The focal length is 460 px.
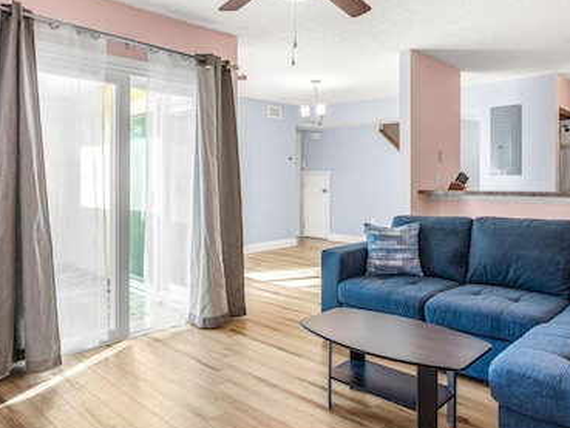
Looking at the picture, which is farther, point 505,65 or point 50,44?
point 505,65

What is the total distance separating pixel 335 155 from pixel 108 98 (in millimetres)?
5349

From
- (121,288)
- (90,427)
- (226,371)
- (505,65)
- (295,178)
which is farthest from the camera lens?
(295,178)

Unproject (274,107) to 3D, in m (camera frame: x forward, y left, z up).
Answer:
(7.53, 0.17, 1.77)

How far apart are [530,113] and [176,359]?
511cm

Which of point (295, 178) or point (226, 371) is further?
point (295, 178)

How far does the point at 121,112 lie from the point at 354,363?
7.89ft

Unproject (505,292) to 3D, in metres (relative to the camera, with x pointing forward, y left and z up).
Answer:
(2.94, -1.41, -0.50)

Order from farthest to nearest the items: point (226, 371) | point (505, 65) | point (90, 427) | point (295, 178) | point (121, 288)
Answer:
point (295, 178)
point (505, 65)
point (121, 288)
point (226, 371)
point (90, 427)

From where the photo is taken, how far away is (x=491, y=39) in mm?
4120

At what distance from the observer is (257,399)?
8.60 feet

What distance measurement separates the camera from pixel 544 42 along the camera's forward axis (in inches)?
164

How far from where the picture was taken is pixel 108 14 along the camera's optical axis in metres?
3.37

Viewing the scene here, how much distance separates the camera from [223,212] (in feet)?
13.1

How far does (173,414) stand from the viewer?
8.17ft

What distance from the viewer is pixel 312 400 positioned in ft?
8.48

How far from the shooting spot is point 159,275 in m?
3.73

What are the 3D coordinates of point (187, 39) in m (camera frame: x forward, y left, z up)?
(3.85, 0.82, 1.48)

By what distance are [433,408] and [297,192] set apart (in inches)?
245

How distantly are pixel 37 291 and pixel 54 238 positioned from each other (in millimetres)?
353

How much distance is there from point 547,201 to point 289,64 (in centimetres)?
299

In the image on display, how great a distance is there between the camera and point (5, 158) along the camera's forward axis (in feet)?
9.17

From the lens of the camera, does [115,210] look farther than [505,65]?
No
